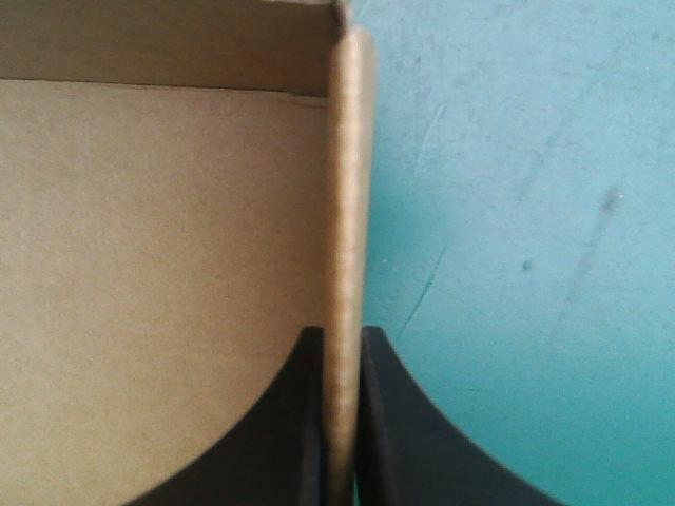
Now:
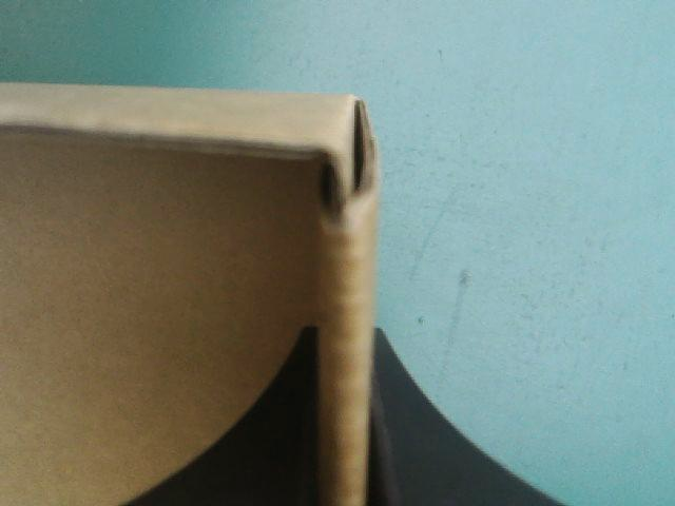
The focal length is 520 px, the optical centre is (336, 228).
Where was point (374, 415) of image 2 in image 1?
on the gripper
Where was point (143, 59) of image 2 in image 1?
out of view
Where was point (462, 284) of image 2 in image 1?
[605, 211]
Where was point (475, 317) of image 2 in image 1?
[617, 265]
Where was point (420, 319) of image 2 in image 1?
[526, 265]
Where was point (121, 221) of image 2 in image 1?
out of view
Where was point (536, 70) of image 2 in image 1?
out of view
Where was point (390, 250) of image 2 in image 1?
[490, 149]
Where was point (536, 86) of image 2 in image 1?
out of view
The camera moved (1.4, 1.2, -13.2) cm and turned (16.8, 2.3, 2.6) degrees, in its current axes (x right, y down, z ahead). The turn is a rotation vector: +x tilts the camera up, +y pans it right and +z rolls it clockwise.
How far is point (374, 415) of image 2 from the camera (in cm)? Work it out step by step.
In image 1: it moves with the camera, so can't triangulate
Depth by eye ~ 8.3 cm
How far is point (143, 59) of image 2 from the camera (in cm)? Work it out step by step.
In image 1: out of view, so can't triangulate
Depth by eye ~ 33.0 cm
